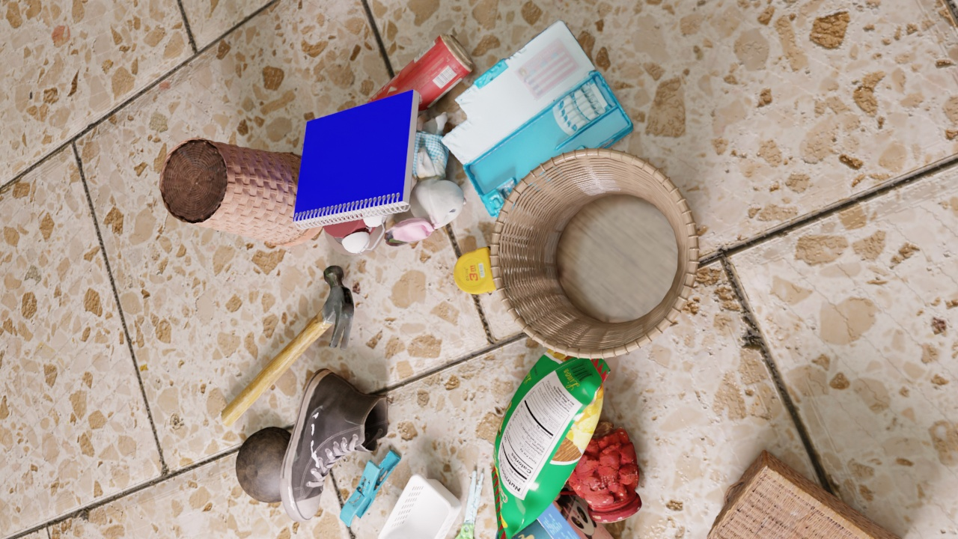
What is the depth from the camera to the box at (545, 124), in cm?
93.1
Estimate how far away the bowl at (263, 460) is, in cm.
109.8
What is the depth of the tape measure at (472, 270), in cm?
97.9
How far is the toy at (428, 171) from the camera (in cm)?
98.9
